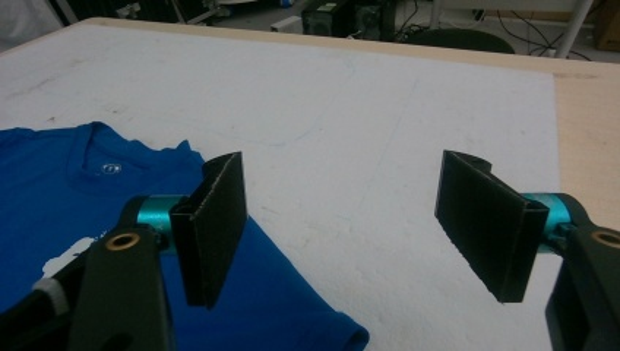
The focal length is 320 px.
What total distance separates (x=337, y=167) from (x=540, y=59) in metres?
0.299

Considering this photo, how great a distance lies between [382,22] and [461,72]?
1430mm

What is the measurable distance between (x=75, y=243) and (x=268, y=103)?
0.680 ft

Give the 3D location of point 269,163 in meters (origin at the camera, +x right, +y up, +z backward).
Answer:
(-0.033, 0.010, -0.267)

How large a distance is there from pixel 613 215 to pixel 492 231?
199mm

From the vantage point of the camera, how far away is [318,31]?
1546mm

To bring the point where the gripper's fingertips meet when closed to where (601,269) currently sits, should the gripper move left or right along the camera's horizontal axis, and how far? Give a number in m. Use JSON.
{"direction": "right", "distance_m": 0.043}

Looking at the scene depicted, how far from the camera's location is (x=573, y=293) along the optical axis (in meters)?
0.063

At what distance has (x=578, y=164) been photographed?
0.243 metres

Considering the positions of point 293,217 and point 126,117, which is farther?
point 126,117

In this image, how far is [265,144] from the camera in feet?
0.937

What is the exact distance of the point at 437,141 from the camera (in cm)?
26.5

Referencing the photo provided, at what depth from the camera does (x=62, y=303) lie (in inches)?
2.52

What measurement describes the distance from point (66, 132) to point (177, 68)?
0.519 feet

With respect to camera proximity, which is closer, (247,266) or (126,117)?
(247,266)

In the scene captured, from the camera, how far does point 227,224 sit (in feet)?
0.305

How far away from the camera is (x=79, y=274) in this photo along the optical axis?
0.067 m

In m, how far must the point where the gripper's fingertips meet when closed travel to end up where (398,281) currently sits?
0.098

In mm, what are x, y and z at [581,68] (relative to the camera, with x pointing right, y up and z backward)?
(297, 117, -345)

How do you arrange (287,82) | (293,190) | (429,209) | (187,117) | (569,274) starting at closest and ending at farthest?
(569,274)
(429,209)
(293,190)
(187,117)
(287,82)

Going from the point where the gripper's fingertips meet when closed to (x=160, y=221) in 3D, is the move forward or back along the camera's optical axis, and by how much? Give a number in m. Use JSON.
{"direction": "back", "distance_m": 0.035}

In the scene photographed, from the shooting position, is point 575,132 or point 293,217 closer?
point 293,217

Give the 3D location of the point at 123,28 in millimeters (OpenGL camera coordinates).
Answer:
(-344, 271, -584)

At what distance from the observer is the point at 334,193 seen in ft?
0.772

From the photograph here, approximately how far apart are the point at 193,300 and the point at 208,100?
0.312 m

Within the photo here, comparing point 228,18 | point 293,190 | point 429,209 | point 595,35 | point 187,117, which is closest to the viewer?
point 429,209

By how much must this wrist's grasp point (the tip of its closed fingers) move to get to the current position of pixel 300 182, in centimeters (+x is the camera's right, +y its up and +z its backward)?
(-1.6, 0.1, -13.5)
